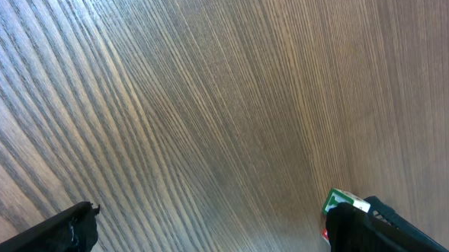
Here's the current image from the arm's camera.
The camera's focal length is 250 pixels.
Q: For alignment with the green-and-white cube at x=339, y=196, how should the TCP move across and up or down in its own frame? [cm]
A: It's 13.4 cm to the right and 11.2 cm down in the gripper's frame.
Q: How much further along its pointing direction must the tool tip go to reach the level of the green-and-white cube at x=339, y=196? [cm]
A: About 13.7 cm.
